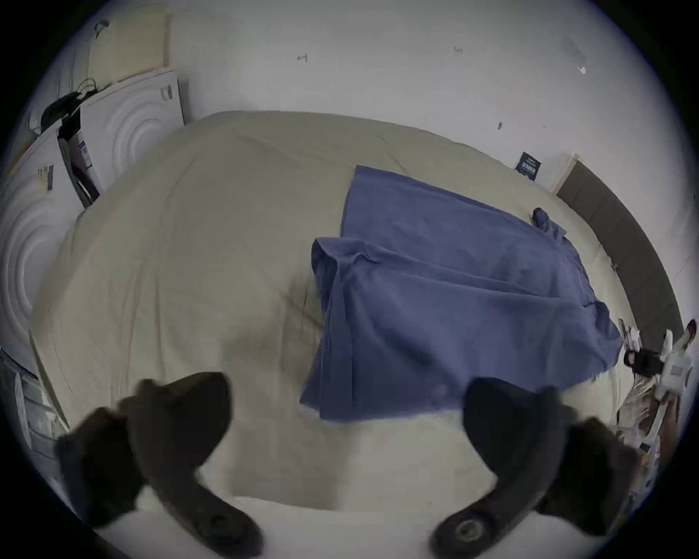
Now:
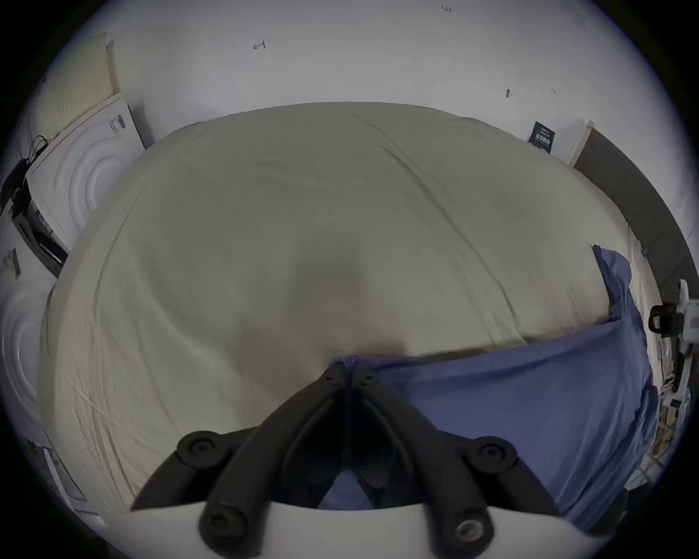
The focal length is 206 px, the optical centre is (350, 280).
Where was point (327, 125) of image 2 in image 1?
[352, 134]
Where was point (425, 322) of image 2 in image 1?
[405, 225]
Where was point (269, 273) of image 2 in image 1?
[326, 195]
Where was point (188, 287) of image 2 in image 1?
[272, 195]
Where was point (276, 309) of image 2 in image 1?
[331, 208]
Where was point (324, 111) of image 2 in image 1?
[349, 124]
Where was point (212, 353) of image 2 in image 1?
[291, 220]
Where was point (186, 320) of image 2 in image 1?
[272, 207]
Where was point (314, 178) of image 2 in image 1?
[348, 162]
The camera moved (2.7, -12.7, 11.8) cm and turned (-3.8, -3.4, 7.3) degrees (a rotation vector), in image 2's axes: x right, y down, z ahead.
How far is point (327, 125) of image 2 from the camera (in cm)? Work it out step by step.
Match in image 1: (352, 134)
Lens distortion: too large to triangulate
Estimated depth ≈ 33.0 cm
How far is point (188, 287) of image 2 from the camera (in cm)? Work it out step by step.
Match in image 1: (272, 195)
Lens distortion: too large to triangulate
Estimated depth ≈ 13.8 cm
